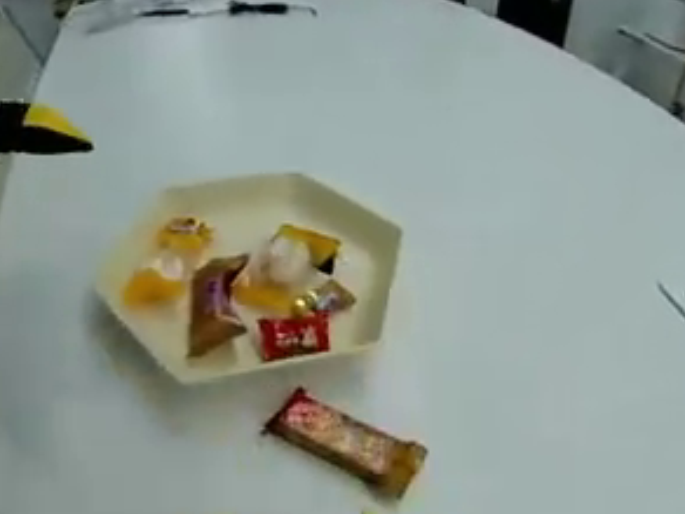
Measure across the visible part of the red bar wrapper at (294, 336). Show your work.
Actual span ≈ 4.0 cm
Opposite edges: (262, 341), (327, 332)
Span in the image = √((327 − 262)² + (341 − 332)²) = 66 px
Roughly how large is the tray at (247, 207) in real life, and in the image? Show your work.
Actual span ≈ 21.3 cm
Opposite edges: (103, 300), (397, 247)
Span in the image = √((397 − 103)² + (300 − 247)²) = 299 px
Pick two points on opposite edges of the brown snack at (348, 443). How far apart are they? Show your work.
Actual span ≈ 8.1 cm
Opposite edges: (281, 410), (414, 476)
Span in the image = √((414 − 281)² + (476 − 410)²) = 148 px
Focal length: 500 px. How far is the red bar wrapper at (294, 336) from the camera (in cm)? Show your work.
Distance from the camera = focal length × actual span / span in the image = 500 × 4.0 / 66 = 30.3 cm
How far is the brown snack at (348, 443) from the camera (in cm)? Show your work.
Distance from the camera = focal length × actual span / span in the image = 500 × 8.1 / 148 = 27.4 cm
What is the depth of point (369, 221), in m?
0.37
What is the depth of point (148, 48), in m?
0.79
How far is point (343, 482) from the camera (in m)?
0.26
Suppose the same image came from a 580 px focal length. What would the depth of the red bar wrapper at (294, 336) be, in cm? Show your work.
Distance from the camera = focal length × actual span / span in the image = 580 × 4.0 / 66 = 35.2 cm
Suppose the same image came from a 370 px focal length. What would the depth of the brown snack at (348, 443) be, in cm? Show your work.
Distance from the camera = focal length × actual span / span in the image = 370 × 8.1 / 148 = 20.2 cm
